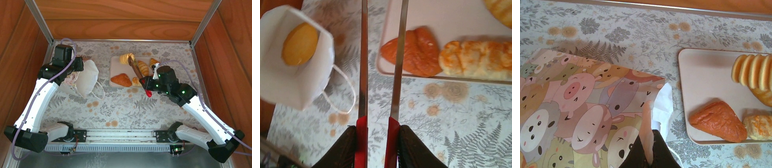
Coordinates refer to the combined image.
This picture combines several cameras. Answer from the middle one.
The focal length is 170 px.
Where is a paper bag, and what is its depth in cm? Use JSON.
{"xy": [265, 71], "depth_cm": 48.5}
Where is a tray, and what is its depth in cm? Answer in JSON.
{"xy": [443, 11], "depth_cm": 35.2}
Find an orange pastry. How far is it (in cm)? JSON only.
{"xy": [412, 52], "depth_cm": 32.3}
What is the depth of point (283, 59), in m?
0.533
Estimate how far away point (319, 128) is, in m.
0.488
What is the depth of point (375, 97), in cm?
40.2
